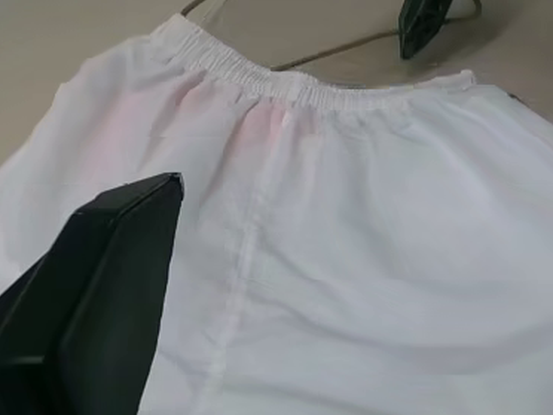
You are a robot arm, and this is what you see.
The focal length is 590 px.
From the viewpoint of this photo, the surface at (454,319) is 270 mm away.
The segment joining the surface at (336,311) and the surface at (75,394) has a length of 230 mm.
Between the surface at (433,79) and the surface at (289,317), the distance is 211 mm.
